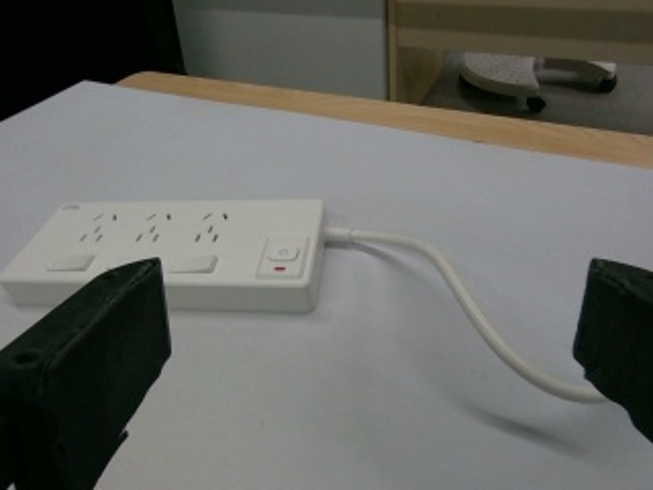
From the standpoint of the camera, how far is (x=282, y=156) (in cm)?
42.2

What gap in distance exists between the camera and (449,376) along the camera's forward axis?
23.4cm

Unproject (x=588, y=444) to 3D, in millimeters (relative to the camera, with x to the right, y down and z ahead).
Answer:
(121, 92, 202)

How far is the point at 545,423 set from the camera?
211mm

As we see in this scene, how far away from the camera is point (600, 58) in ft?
4.135

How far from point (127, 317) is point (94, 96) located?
616mm

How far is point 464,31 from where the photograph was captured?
1360mm

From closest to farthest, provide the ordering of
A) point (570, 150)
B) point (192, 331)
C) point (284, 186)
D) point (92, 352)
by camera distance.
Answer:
point (92, 352), point (192, 331), point (284, 186), point (570, 150)

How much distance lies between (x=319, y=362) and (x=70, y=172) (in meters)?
0.346

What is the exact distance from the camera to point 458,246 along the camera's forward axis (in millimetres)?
309

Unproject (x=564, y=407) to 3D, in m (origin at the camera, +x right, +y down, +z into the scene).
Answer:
(0.117, 0.080, 0.216)

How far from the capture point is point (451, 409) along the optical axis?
0.725 ft

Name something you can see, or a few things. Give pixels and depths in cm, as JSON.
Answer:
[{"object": "power strip", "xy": [174, 250], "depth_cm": 29.7}]

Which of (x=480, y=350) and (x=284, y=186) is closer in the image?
(x=480, y=350)

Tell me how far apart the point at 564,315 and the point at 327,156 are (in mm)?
243

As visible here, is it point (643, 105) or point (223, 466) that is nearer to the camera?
point (223, 466)

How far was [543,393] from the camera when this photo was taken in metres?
0.222

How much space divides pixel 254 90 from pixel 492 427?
52.1cm
